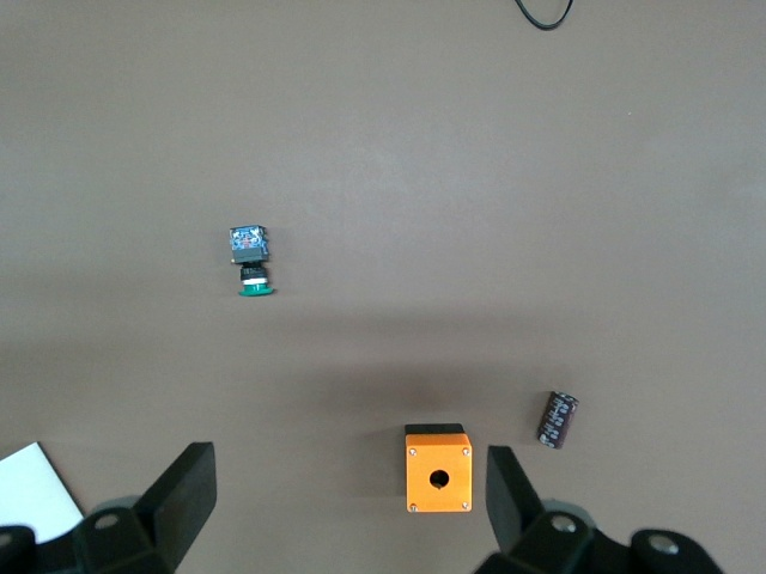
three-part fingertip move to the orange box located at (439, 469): 0.073 meters right, then 0.178 meters down, then 0.326 meters forward
